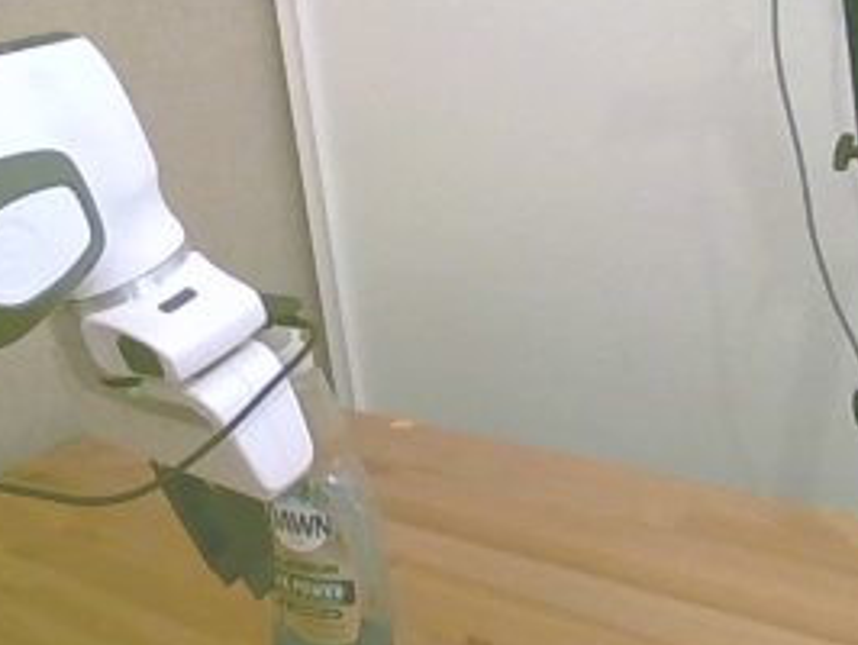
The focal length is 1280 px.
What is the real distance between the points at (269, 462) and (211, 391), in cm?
4.9
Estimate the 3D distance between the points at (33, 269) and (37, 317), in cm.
2.4
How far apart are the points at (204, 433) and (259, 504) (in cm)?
7.8
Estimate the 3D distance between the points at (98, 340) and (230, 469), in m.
0.096
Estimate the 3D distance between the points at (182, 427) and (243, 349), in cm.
6.7
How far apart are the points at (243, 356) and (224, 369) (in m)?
0.013
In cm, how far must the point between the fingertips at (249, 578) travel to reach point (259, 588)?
3.0
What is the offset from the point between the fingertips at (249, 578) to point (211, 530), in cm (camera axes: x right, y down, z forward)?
-2.3, -3.0, -0.1
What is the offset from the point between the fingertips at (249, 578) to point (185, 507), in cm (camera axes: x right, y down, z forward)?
-3.7, -4.5, -1.0
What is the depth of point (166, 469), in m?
0.755
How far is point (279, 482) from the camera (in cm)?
65.6
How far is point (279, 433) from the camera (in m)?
0.654
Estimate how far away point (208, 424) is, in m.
0.668
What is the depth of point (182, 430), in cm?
69.2
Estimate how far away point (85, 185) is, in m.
0.618
